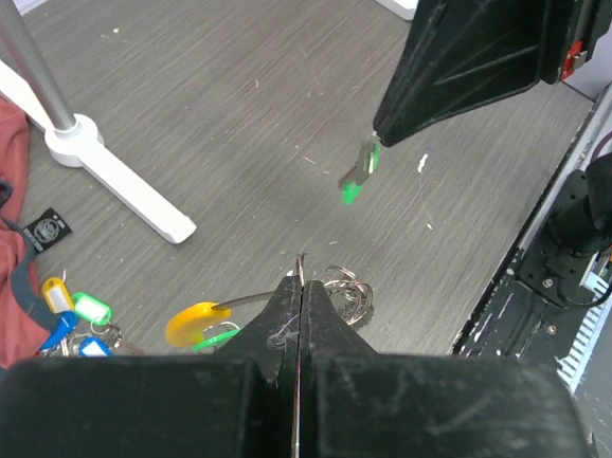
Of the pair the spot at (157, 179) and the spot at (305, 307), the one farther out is the spot at (157, 179).
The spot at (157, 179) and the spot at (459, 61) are 39 centimetres apart.
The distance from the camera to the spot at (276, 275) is 46 centimetres.
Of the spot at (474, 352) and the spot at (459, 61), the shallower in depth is the spot at (459, 61).
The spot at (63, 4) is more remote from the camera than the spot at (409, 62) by 38 centimetres.
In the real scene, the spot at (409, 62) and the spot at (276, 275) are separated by 31 centimetres, point to point.
